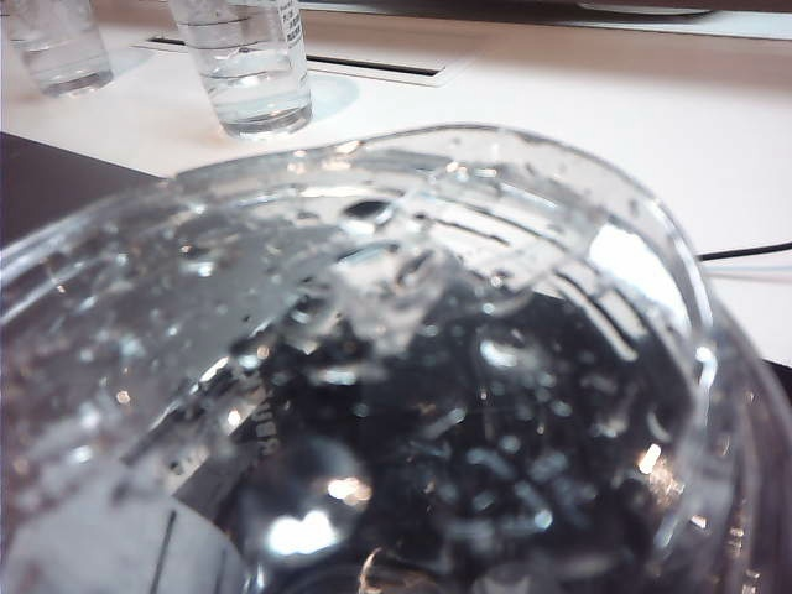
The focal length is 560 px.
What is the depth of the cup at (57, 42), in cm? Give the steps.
Actual size ≈ 6.7 cm
Edge pixels: (19, 53), (97, 31)
Size in pixels = √((97 − 19)² + (53 − 31)²) = 81 px
Distance from the camera = focal length × actual size ÷ size in pixels = 560 × 6.7 ÷ 81 = 46.3 cm
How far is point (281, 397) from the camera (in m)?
0.189
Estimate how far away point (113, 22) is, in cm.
70.8
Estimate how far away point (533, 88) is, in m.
0.395
